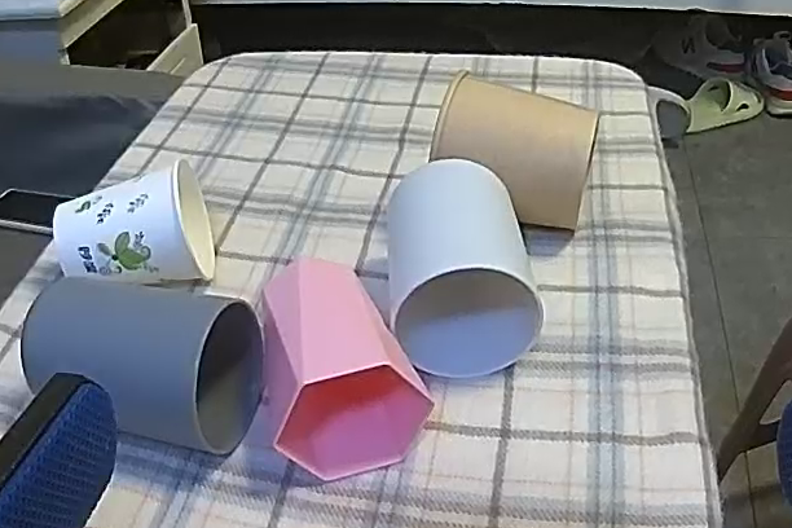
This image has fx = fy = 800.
### Which way would a fan aimed from the pink cup at (346, 403) at the phone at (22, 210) push the air, left or right as seen by the camera?
Left

### If a person described the tan cup at (532, 140) as being to the left of the phone here, did they make an error?
Yes

### Should the photographer's focus distance for the pink cup at (346, 403) be set nearer or farther compared with that for the phone?
Nearer

### If the image were flipped only top to bottom, which side of the pink cup at (346, 403) would the tan cup at (532, 140) be on, right or left?
Right

